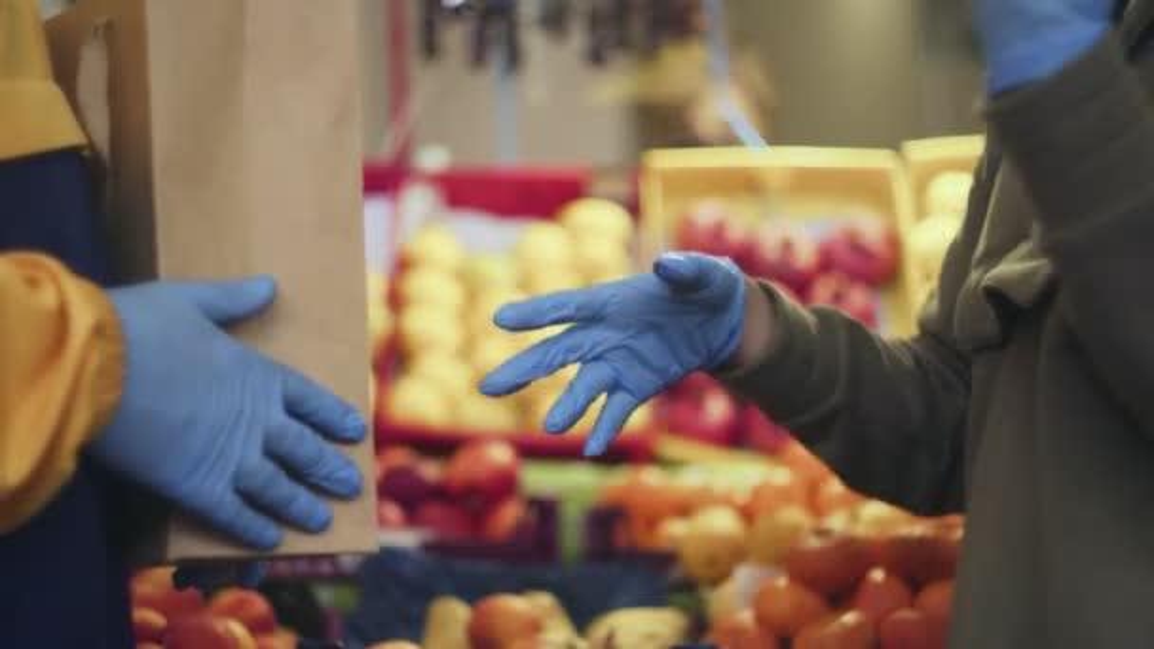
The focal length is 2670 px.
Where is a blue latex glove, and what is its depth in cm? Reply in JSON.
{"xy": [223, 416], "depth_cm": 171.2}
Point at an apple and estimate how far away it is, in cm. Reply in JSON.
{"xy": [862, 251], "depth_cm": 298.1}
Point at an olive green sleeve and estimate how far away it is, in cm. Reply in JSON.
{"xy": [868, 403], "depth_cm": 195.8}
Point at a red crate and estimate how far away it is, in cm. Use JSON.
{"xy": [498, 205], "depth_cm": 318.8}
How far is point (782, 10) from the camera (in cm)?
403.6
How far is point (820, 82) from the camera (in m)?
4.026
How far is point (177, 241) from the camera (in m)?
1.743
